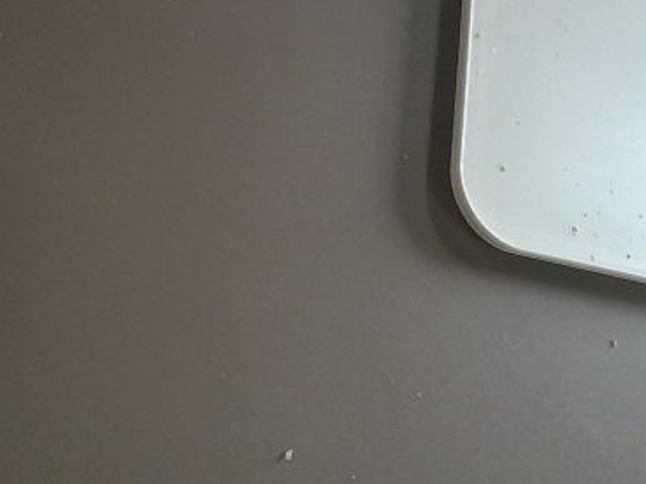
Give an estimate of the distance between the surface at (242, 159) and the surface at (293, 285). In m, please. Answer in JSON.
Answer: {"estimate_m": 0.055}
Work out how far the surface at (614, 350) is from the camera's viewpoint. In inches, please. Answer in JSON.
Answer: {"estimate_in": 14.9}
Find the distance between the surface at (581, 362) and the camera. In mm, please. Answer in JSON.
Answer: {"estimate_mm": 370}
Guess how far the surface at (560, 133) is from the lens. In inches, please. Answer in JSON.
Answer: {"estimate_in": 15.4}
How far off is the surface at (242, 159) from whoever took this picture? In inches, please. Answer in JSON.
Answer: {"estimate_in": 12.7}
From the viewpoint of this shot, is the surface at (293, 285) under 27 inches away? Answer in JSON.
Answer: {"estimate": true}
